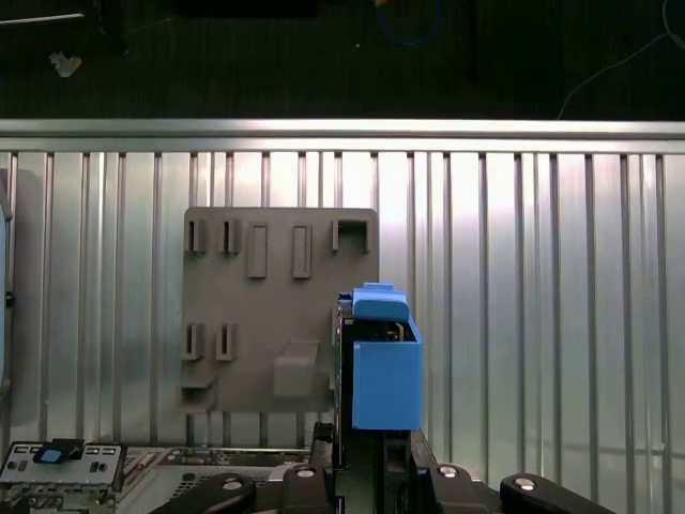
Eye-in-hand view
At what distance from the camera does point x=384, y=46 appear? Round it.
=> About 50 inches.
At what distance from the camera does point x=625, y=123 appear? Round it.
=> About 18 inches.
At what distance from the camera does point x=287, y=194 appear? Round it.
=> About 18 inches.
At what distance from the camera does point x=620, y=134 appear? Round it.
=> About 18 inches.
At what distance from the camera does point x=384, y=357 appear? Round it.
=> About 5 inches.
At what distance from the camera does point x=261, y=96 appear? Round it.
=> About 49 inches.
